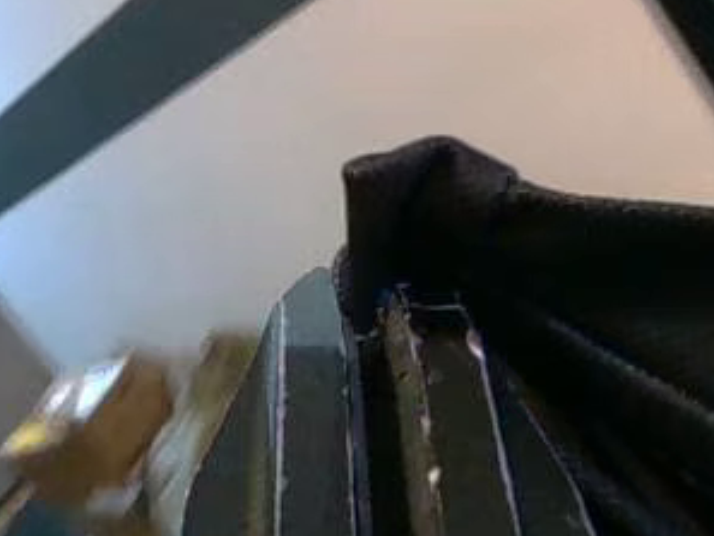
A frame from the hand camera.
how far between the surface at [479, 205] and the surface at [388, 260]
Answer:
The distance is about 1.1 cm.
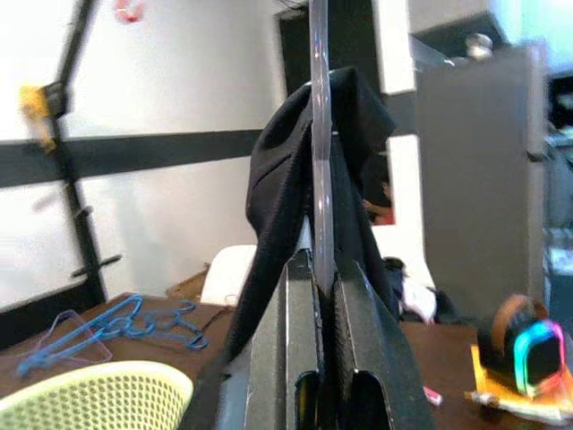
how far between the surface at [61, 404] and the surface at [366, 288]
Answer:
The distance is about 56.9 cm.
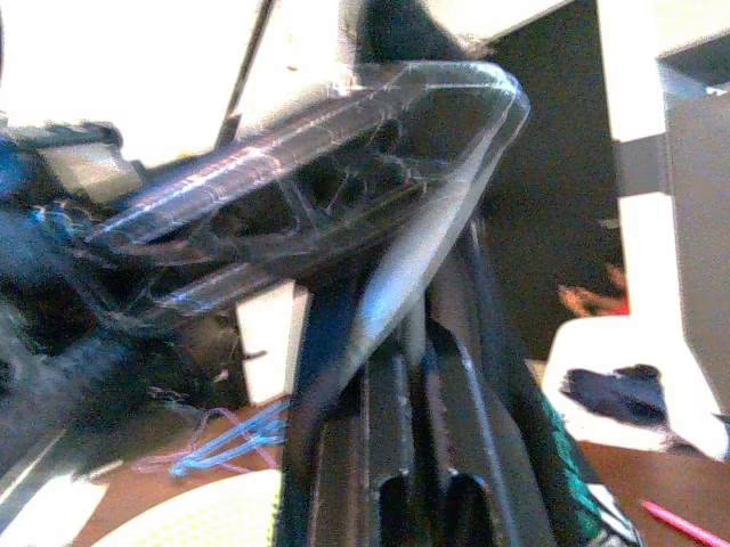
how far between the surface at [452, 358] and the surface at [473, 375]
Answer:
The distance is about 0.4 cm.
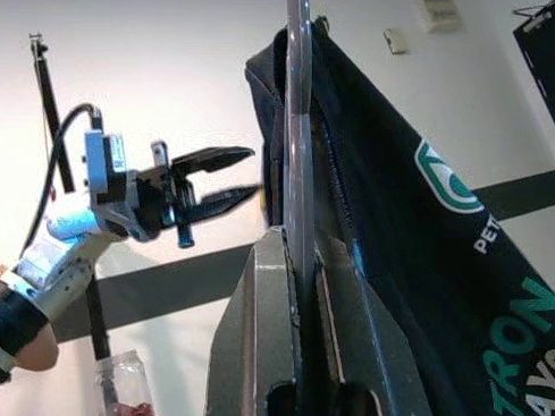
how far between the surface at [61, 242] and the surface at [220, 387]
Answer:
The distance is about 36.9 cm.
